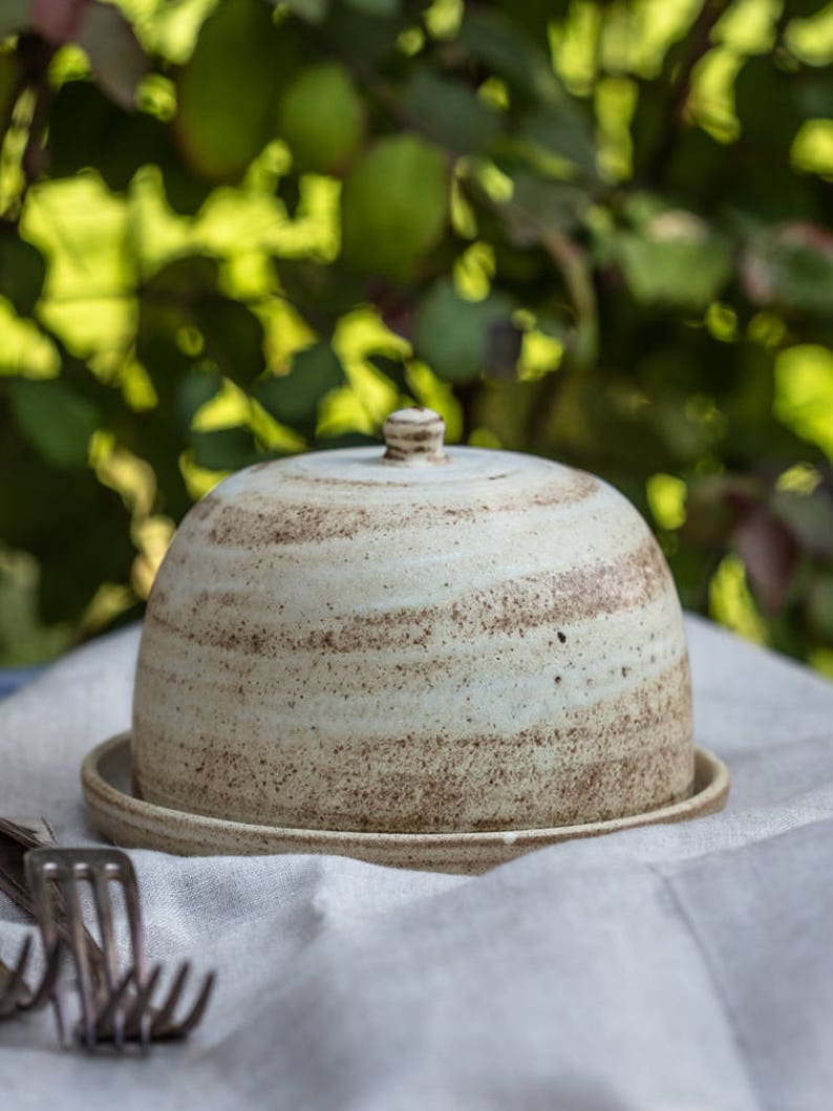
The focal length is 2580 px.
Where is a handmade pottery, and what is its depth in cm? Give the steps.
Location: (357, 845)
Opposite edges: (94, 817), (712, 813)
Span in pixels = sqrt((712 - 94)^2 + (817 - 813)^2) = 618 px
Actual span ≈ 14.8 cm
Distance = focal length * actual span / span in pixels = 2580 * 14.8 / 618 = 61.8 cm
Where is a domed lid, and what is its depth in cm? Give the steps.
Location: (389, 484)
Opposite edges: (195, 510), (592, 476)
Span in pixels = sqrt((592 - 195)^2 + (510 - 476)^2) = 398 px
Actual span ≈ 9.9 cm
Distance = focal length * actual span / span in pixels = 2580 * 9.9 / 398 = 64.2 cm
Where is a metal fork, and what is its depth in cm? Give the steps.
Location: (106, 983)
Opposite edges: (52, 848), (154, 1039)
Span in pixels = sqrt((154 - 52)^2 + (1039 - 848)^2) = 217 px
Actual span ≈ 4.5 cm
Distance = focal length * actual span / span in pixels = 2580 * 4.5 / 217 = 53.5 cm
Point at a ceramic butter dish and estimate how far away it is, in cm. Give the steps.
Location: (408, 662)
Opposite edges: (136, 689), (683, 640)
Span in pixels = sqrt((683 - 136)^2 + (689 - 640)^2) = 549 px
Actual span ≈ 13.2 cm
Distance = focal length * actual span / span in pixels = 2580 * 13.2 / 549 = 62.0 cm
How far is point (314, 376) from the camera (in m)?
0.822
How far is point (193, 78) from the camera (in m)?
0.858
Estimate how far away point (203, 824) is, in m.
0.620
